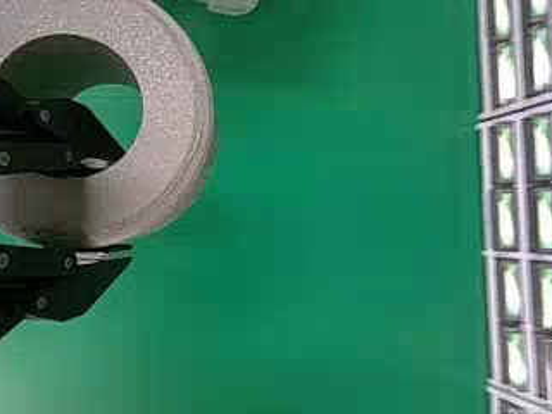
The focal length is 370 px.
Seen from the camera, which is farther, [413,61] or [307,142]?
[413,61]

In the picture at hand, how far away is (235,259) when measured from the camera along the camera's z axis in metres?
0.340

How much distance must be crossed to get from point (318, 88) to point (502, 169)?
0.246m

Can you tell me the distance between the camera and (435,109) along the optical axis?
44.3 cm

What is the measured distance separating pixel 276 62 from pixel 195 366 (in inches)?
11.44

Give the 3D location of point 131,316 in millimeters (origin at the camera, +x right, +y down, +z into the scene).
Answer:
(-117, 90, 305)

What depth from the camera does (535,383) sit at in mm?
402

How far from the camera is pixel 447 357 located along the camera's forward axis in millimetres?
432

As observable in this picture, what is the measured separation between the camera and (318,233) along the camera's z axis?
0.373 m

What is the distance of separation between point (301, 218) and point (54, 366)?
0.781 ft

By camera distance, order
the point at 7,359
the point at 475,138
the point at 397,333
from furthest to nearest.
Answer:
the point at 475,138 > the point at 397,333 > the point at 7,359

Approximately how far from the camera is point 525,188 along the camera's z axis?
0.411 metres

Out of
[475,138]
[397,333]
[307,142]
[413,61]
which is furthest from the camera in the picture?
[475,138]

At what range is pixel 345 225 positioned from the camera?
0.386 metres

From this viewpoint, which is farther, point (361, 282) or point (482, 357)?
point (482, 357)

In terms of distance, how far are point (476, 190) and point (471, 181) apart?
0.045 feet

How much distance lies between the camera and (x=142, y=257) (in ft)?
1.016

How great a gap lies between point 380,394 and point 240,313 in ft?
0.611

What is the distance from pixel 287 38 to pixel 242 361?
0.312 metres

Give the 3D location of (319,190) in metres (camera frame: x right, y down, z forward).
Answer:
(0.045, -0.016, 0.376)

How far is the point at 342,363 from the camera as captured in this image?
1.238ft

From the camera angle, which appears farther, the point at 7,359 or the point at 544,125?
the point at 544,125

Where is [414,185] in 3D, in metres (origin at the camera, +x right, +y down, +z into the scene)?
(0.160, -0.025, 0.425)
